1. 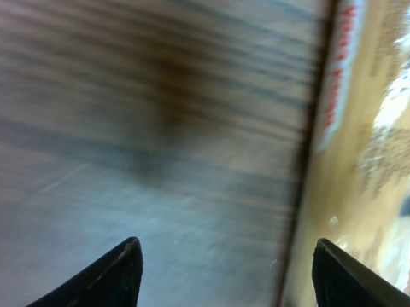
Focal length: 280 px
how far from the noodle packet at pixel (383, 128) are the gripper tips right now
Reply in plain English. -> Distance from the fingertips to the noodle packet at pixel (383, 128): 8.6cm.
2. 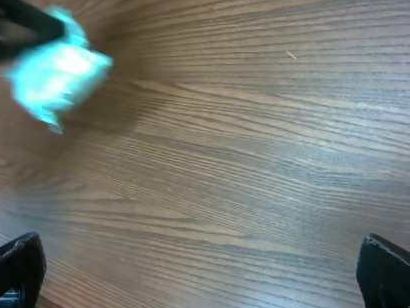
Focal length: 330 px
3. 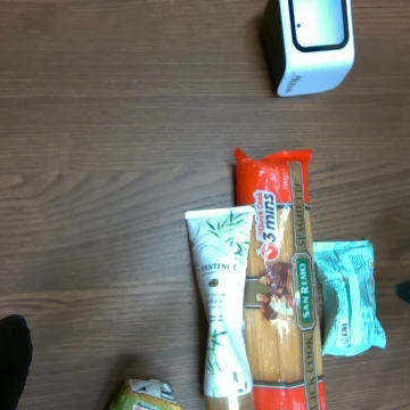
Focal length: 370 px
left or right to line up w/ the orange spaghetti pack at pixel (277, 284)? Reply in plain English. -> Relative to the gripper, the orange spaghetti pack at pixel (277, 284) is on the right.
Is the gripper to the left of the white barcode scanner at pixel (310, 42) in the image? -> yes
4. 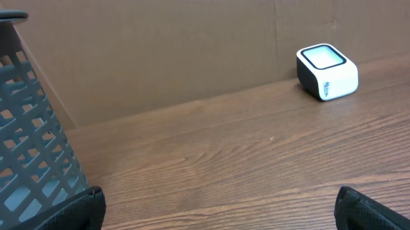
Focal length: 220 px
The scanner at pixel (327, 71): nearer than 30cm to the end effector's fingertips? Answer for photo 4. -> no
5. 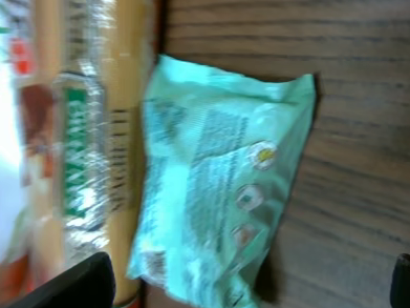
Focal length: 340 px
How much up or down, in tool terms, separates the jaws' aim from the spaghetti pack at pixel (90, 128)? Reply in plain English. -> In the eye-in-hand camera, the up/down gap between the gripper's aim and the spaghetti pack at pixel (90, 128) is 1.3cm up.
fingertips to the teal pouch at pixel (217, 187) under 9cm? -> yes
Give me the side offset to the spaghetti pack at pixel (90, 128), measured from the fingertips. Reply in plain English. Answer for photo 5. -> Centering the tool tip on the spaghetti pack at pixel (90, 128) calls for a sideways translation of 7.7cm to the left.
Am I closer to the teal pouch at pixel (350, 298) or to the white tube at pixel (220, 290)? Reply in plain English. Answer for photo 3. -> Between the white tube at pixel (220, 290) and the teal pouch at pixel (350, 298), the end-of-arm tool is nearest to the white tube.
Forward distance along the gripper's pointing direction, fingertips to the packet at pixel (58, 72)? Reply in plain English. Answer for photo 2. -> The forward distance from the fingertips along the approach axis to the packet at pixel (58, 72) is 22.6cm.
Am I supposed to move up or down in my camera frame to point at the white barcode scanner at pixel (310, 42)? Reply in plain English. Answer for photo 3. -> In the wrist camera frame, the gripper points at the white barcode scanner at pixel (310, 42) by going up.
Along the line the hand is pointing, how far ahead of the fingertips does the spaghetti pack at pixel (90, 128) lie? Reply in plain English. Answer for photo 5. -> Ignoring sideways offset, the spaghetti pack at pixel (90, 128) is ahead of the fingertips along the tool axis by 7.8cm.
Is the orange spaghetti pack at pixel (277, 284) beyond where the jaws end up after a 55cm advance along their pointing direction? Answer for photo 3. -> no
